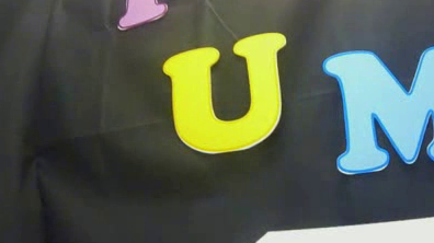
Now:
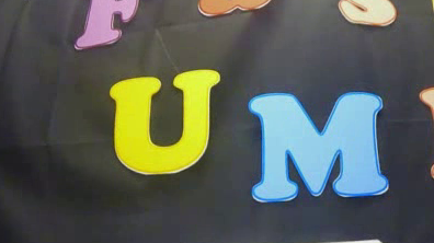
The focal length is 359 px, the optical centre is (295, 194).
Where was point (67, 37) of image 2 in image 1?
[108, 19]
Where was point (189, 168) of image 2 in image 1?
[262, 142]
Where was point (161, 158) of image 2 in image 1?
[229, 134]
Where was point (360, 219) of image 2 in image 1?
out of view
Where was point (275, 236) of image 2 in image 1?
[370, 214]
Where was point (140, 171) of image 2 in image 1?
[207, 150]
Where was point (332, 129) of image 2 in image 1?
[420, 87]
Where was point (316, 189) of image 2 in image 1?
[409, 157]
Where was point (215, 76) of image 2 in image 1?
[280, 38]
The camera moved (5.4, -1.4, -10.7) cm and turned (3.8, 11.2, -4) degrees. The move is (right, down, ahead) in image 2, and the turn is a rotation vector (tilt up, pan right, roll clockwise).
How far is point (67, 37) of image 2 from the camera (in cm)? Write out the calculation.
Match in image 1: (108, 19)
Lens distortion: too large to triangulate
Estimated depth ≈ 86.7 cm
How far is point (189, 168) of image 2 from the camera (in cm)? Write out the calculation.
Match in image 1: (262, 142)
Lens distortion: too large to triangulate
Estimated depth ≈ 88.1 cm
